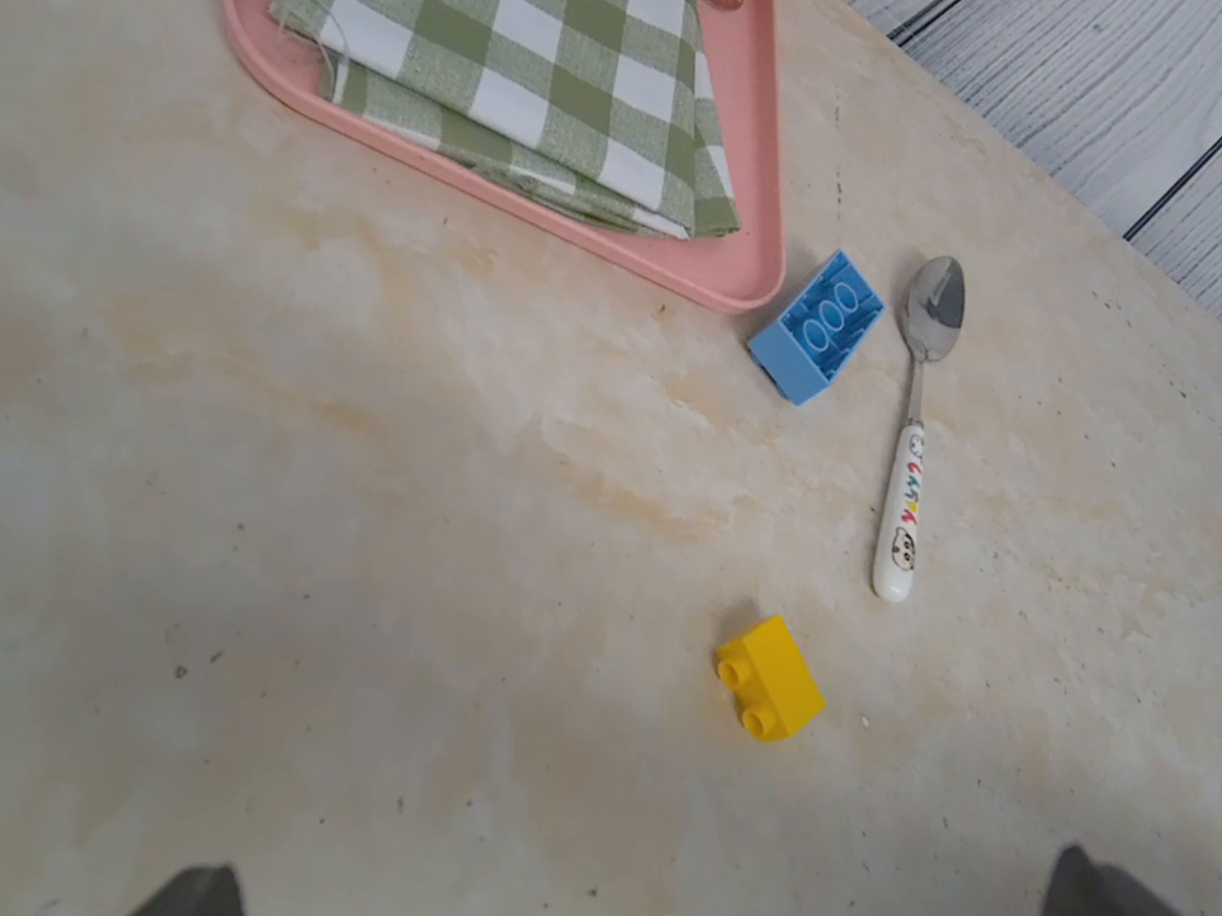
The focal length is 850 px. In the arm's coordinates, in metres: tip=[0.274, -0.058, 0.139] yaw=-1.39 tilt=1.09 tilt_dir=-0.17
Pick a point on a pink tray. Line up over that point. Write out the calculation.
Pink tray: pixel (727, 272)
Spot straight below the gripper: (302, 912)
Error right in the picture ≈ 0.131 m
Error up in the picture ≈ 0.216 m
Picture right, in the arm's axes = (cos(yaw), sin(yaw)) = (cos(-1.39), sin(-1.39)) = (0.180, -0.984)
Picture up, in the arm's axes = (-sin(yaw), cos(yaw)) = (0.984, 0.180)
Move = error right × picture right + error up × picture up = 0.131 × (0.180, -0.984) + 0.216 × (0.984, 0.180) = (0.236, -0.090) m
New position = tip + move = (0.274, -0.058) + (0.236, -0.090) = (0.510, -0.148) m
Length of the move = √(0.236² + (-0.090)²) = 0.253 m
Lined up already (within 0.02 m)? 0.253 ≥ 0.02, so no
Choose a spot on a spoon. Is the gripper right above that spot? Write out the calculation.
Spoon: pixel (939, 292)
Spot straight below the gripper: (302, 912)
Error right in the picture ≈ 0.250 m
Error up in the picture ≈ 0.244 m
Picture right, in the arm's axes = (cos(yaw), sin(yaw)) = (cos(-1.39), sin(-1.39)) = (0.180, -0.984)
Picture up, in the arm's axes = (-sin(yaw), cos(yaw)) = (0.984, 0.180)
Move = error right × picture right + error up × picture up = 0.250 × (0.180, -0.984) + 0.244 × (0.984, 0.180) = (0.285, -0.202) m
New position = tip + move = (0.274, -0.058) + (0.285, -0.202) = (0.559, -0.260) m
Length of the move = √(0.285² + (-0.202)²) = 0.349 m
Lined up (within 0.02 m)? 0.349 ≥ 0.02, so no
